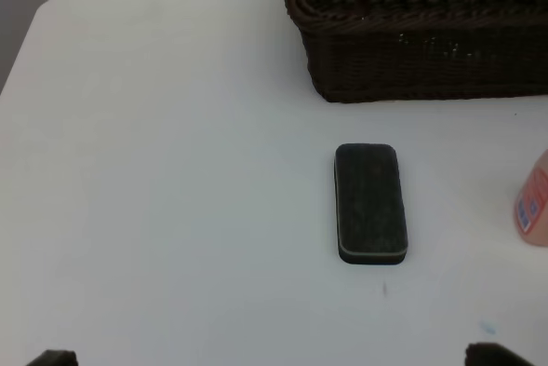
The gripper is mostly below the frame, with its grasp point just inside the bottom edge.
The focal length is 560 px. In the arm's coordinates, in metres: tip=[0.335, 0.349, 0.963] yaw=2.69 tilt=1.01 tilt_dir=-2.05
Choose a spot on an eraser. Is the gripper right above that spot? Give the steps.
Eraser: at (371, 215)
Where the gripper would land: below the picture
Error right in the picture ≈ 0.096 m
Error up in the picture ≈ 0.206 m
Picture right, in the arm's axes = (cos(yaw), sin(yaw)) = (cos(2.69), sin(2.69)) = (-0.900, 0.436)
Picture up, in the arm's axes = (-sin(yaw), cos(yaw)) = (-0.436, -0.900)
Move = error right × picture right + error up × picture up = 0.096 × (-0.900, 0.436) + 0.206 × (-0.436, -0.900) = (-0.176, -0.144) m
Goal = tip + move = (0.335, 0.349) + (-0.176, -0.144) = (0.159, 0.205) m
Length of the move = √((-0.176)² + (-0.144)²) = 0.227 m
Lined up (within 0.02 m)? 0.227 ≥ 0.02, so no
